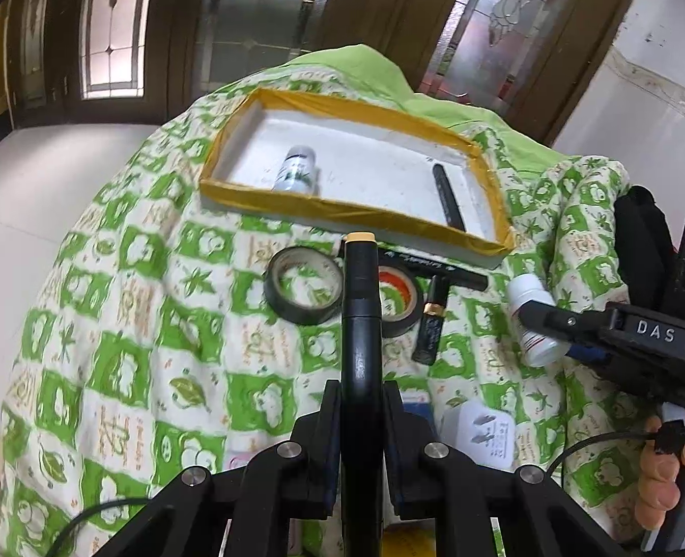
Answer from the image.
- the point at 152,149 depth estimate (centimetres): 27.7
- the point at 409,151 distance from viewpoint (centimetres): 38.4
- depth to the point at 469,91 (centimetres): 96.0
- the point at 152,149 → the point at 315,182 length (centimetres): 18.9
